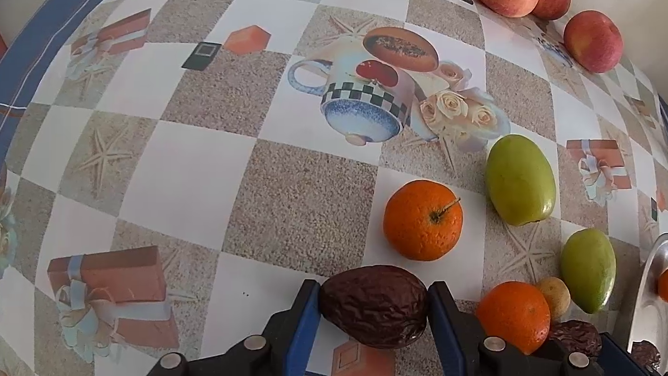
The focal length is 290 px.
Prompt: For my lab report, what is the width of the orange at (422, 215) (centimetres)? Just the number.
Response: 3.5

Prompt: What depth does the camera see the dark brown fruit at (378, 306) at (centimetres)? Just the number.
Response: 10.4

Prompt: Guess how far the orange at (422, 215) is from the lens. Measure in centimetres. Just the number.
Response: 12.0

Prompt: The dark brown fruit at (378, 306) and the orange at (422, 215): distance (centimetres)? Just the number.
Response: 4.1

